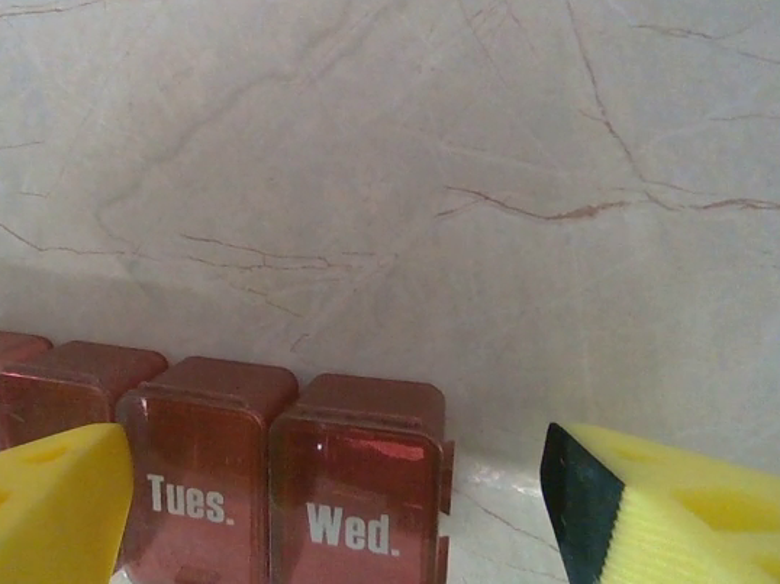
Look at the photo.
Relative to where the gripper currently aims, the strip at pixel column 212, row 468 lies 21 mm to the left and 4 mm down.
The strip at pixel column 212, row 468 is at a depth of 94 mm.
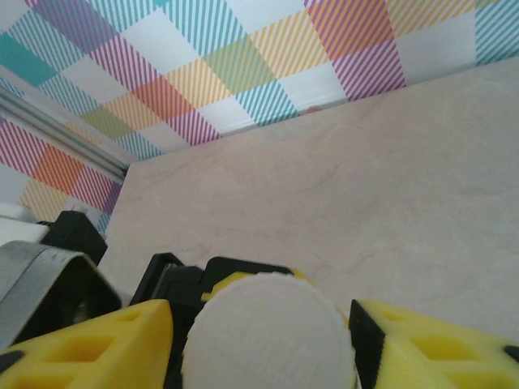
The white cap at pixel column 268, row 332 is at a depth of 76 mm.
